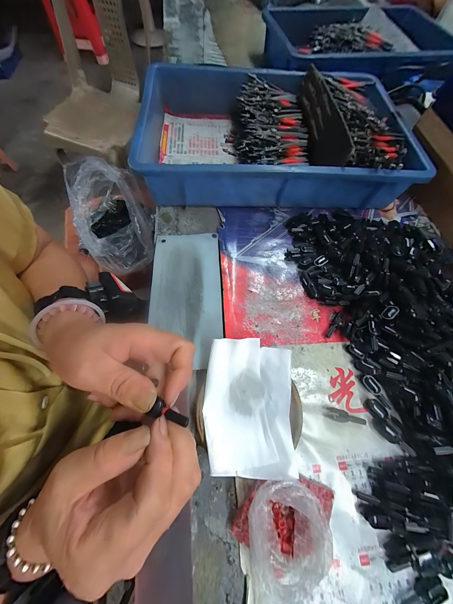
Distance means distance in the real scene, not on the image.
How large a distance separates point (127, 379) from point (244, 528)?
180mm

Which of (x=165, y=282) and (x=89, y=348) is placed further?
(x=165, y=282)

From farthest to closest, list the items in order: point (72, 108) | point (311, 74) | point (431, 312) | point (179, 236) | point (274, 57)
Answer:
point (72, 108) → point (274, 57) → point (311, 74) → point (179, 236) → point (431, 312)

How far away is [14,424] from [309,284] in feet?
1.180

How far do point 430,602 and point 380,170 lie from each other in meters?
0.456

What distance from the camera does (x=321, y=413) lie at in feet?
0.833

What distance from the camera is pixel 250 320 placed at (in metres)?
0.292

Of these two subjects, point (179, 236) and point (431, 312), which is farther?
point (179, 236)

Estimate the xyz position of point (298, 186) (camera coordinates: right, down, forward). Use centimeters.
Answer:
(10.7, -17.2, 32.2)

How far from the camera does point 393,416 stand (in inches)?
10.13

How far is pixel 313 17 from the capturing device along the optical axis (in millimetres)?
594

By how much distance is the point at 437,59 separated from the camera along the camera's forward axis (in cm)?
46.1

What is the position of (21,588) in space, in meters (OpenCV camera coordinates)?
(-0.148, 0.206, 0.162)

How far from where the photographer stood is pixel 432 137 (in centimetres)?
34.7

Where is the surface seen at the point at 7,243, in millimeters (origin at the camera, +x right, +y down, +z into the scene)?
(-230, -62, 227)

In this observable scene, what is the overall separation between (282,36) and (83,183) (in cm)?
57.1

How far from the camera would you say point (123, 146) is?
32.32 inches

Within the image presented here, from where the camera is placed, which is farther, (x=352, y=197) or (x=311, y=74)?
(x=311, y=74)

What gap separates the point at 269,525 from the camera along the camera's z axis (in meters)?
0.205

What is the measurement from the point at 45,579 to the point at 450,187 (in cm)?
65.1

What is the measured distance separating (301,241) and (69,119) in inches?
47.82

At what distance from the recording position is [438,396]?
0.234 m

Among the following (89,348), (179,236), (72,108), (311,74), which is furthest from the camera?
(72,108)
